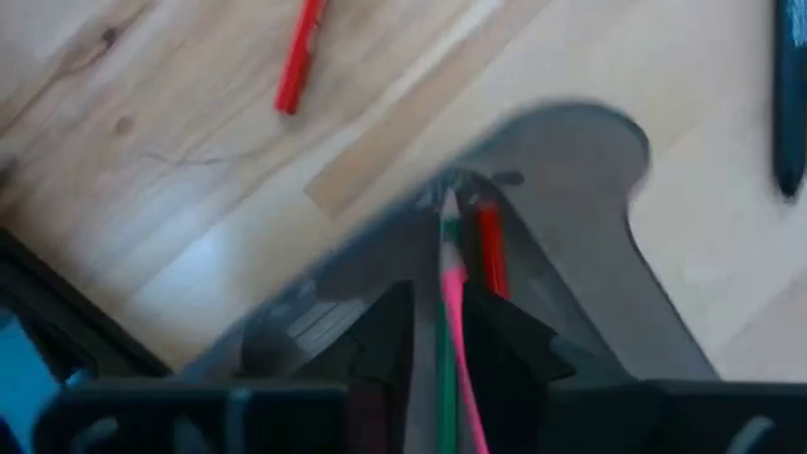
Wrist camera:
Which sideways error, right or left from the camera's view, does the red pencil at pixel (x=300, y=52) have when the gripper is the reference?
A: left B: right
A
Could the gripper sweep through the whole left half of the photo and hit the black pen at pixel (x=788, y=20)?
A: no B: yes
A
Would shoving the black pen at pixel (x=788, y=20) leftward bring it closer to the middle of the picture?
A: yes B: no
A
